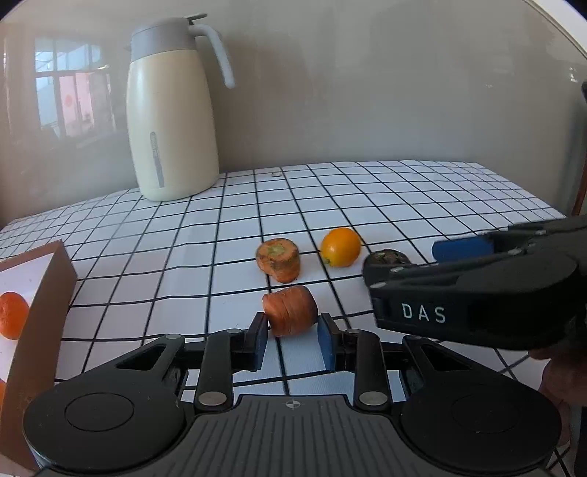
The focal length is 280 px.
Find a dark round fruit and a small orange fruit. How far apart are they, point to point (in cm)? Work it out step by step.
Dark round fruit: pixel (389, 257), depth ≈ 19.9 cm
Small orange fruit: pixel (341, 246), depth ≈ 21.7 cm
Gap across the image ≈ 3.5 cm
Depth gap = 21.7 − 19.9 = 1.8 cm
Total distance = √(gap across the image² + depth gap²) = √(3.5² + 1.8²) = 3.9 cm
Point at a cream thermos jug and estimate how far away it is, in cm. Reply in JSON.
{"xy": [172, 117], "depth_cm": 30.9}
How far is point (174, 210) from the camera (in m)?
0.34
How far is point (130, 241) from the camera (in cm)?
28.2
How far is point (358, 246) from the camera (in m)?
0.22
